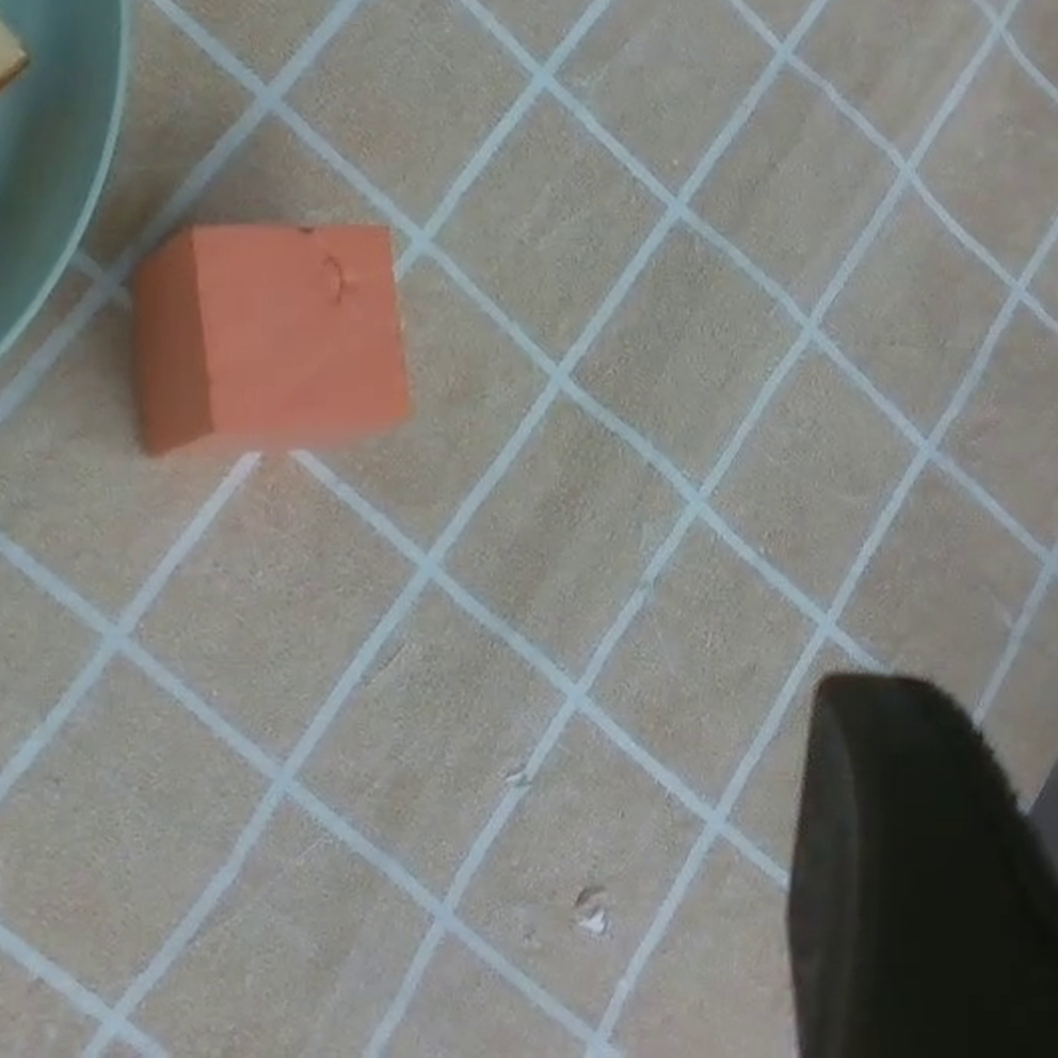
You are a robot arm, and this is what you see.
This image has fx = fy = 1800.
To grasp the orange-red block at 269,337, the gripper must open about 5 cm.
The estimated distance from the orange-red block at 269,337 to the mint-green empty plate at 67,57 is 6 cm.
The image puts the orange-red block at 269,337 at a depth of 30 cm.
